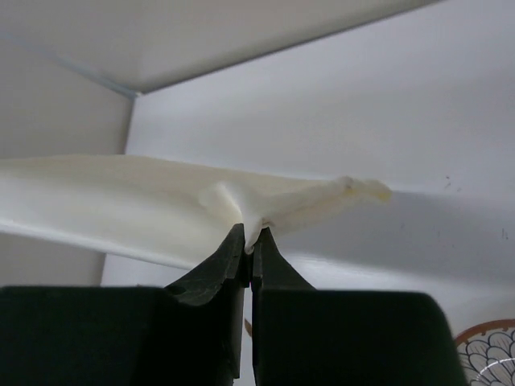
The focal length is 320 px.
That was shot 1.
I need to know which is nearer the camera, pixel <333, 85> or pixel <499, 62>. pixel <499, 62>
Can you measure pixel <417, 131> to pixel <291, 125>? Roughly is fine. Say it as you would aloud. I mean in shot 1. twenty-two centimetres
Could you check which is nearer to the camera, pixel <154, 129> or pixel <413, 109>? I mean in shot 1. pixel <413, 109>
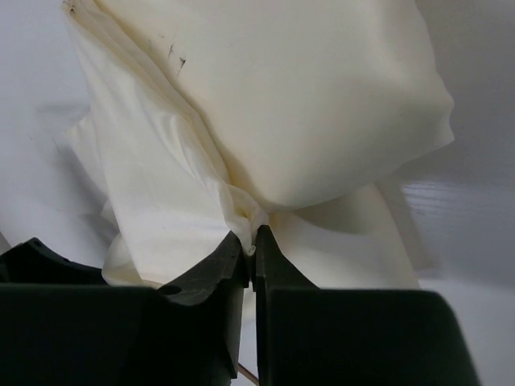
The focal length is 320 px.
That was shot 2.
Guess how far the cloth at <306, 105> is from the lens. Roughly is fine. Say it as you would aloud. twelve centimetres
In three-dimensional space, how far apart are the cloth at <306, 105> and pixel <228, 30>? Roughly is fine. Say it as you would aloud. five centimetres
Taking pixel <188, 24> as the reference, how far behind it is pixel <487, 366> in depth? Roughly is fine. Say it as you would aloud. two centimetres
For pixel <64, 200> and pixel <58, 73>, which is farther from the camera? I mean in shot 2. pixel <64, 200>
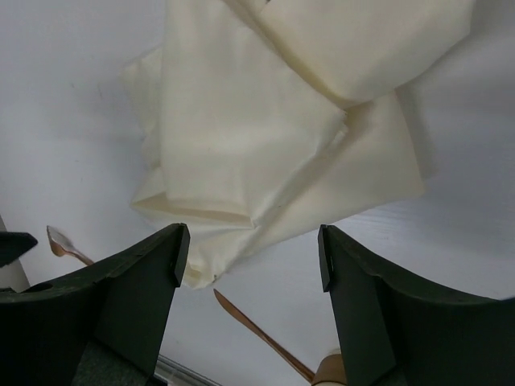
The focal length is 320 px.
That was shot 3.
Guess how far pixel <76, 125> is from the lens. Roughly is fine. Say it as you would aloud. thirty-six centimetres
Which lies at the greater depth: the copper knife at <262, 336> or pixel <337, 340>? the copper knife at <262, 336>
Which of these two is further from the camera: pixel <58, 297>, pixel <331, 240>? pixel <331, 240>
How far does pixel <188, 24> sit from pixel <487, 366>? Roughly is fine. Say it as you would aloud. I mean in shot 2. twenty-two centimetres
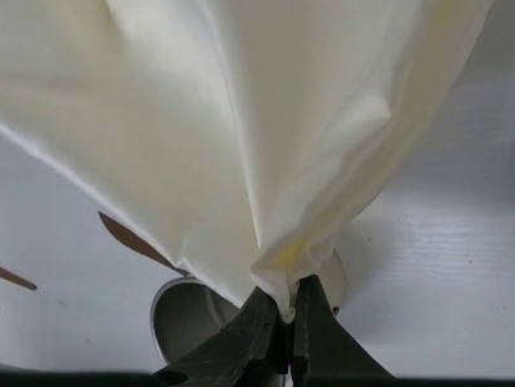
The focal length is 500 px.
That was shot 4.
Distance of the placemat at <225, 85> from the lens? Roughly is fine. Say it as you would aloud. twenty centimetres
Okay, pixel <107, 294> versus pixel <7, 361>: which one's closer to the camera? pixel <107, 294>
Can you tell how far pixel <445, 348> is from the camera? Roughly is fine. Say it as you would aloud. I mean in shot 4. twenty-six centimetres
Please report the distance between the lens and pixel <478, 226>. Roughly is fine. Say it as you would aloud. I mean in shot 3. twenty centimetres
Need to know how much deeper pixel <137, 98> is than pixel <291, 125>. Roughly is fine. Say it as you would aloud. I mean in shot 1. thirty-four centimetres
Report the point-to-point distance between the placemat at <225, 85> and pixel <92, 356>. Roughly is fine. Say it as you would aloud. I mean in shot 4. thirty-five centimetres
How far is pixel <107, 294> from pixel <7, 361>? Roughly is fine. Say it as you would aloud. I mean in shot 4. twenty-four centimetres
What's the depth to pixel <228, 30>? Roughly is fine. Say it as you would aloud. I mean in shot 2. thirteen centimetres
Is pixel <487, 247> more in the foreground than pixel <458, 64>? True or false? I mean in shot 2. false
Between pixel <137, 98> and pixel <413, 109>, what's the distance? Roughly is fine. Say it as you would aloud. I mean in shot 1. seventy-seven centimetres
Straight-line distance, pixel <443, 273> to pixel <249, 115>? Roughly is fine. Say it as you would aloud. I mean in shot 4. thirteen centimetres
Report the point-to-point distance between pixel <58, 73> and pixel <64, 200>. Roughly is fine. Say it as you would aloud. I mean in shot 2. sixteen centimetres
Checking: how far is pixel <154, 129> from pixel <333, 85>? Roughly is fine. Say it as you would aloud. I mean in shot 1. fifty-one centimetres
